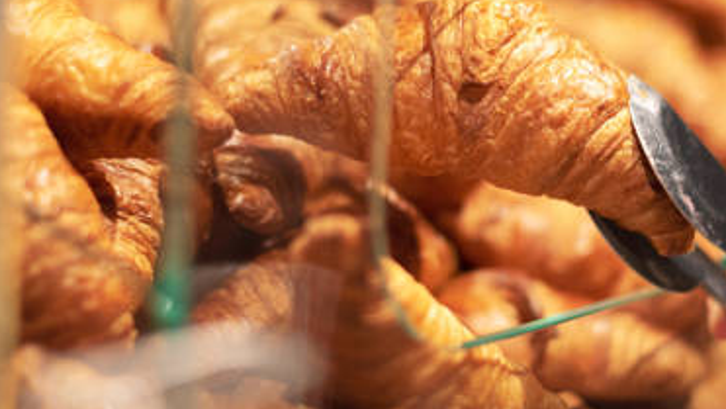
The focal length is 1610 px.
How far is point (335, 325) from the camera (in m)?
0.43
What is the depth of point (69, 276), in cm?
42.1
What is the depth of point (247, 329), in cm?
42.4
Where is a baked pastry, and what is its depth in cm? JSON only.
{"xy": [441, 92], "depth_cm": 47.2}
